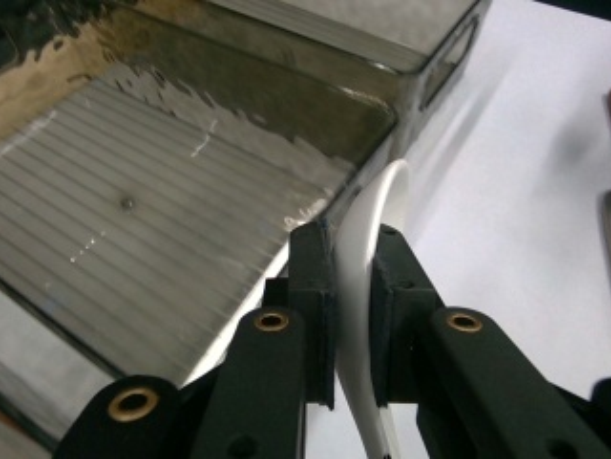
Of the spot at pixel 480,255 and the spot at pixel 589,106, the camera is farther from the spot at pixel 589,106.
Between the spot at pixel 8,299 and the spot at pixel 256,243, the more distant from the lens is the spot at pixel 256,243.
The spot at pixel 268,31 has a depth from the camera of 22.8 cm.
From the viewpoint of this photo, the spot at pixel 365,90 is 21.7 cm away.
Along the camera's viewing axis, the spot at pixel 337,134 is 22.0 cm out.
